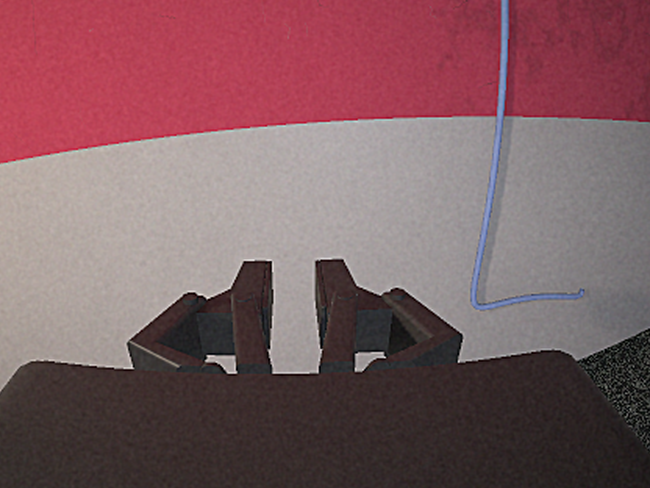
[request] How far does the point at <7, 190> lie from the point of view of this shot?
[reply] 220 millimeters.
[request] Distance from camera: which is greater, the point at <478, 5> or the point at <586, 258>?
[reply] The point at <586, 258>.
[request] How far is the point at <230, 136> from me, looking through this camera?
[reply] 228 millimeters.
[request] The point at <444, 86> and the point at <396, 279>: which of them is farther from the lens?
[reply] The point at <396, 279>.
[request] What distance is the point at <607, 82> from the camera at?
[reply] 236 millimeters.
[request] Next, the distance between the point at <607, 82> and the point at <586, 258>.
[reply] 139 millimeters.
